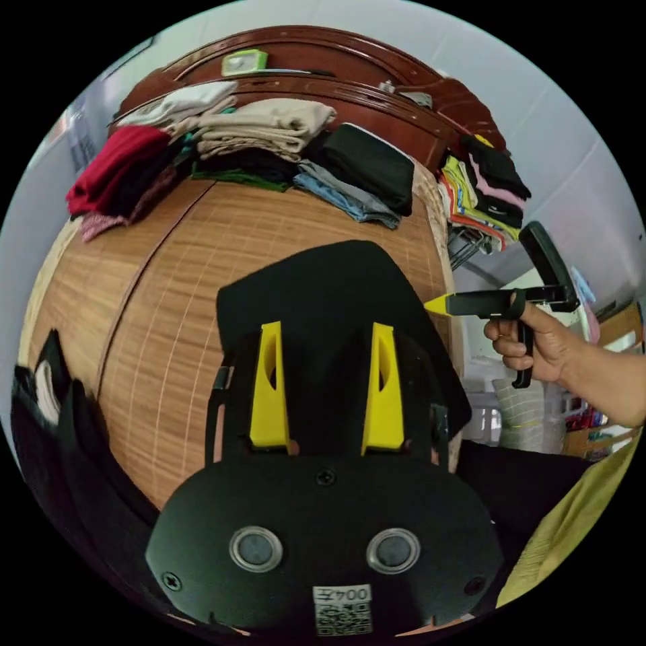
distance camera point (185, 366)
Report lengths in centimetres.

26.5

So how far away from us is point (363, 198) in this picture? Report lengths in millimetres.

389

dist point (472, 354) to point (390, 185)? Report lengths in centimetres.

122.2

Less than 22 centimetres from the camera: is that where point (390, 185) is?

No.

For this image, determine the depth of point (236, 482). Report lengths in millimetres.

43

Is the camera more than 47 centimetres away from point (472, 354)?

Yes.

